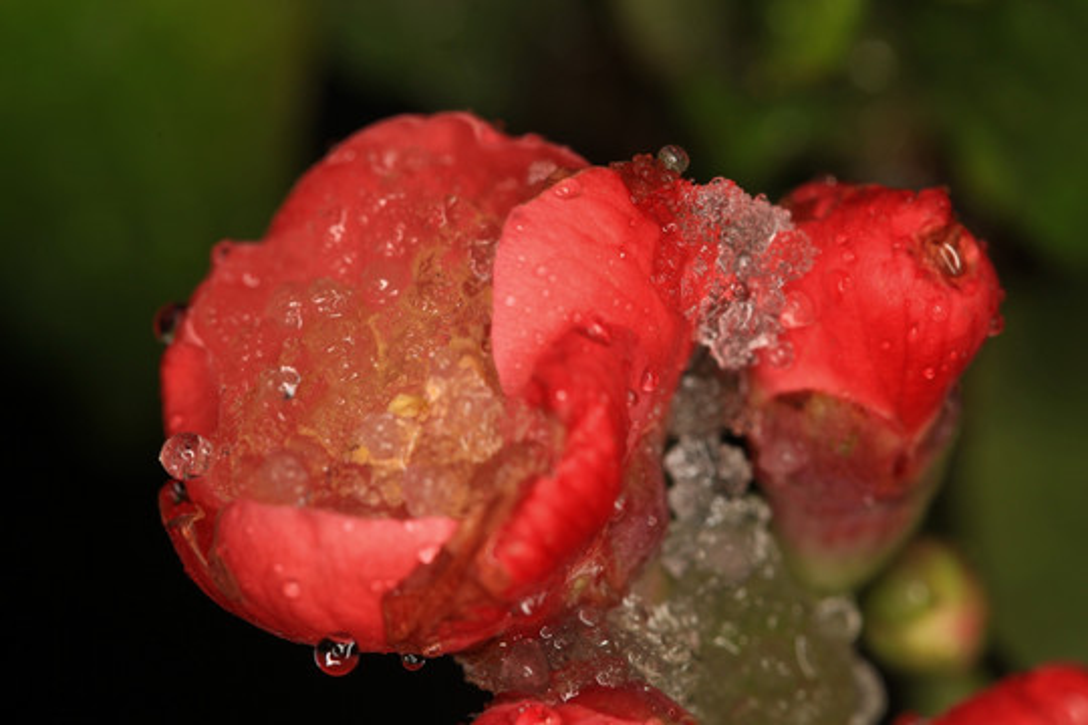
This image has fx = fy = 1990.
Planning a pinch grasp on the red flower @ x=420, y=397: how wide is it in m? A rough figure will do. 0.03
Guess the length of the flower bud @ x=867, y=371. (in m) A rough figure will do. 0.02
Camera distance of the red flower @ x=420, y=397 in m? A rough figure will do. 0.09
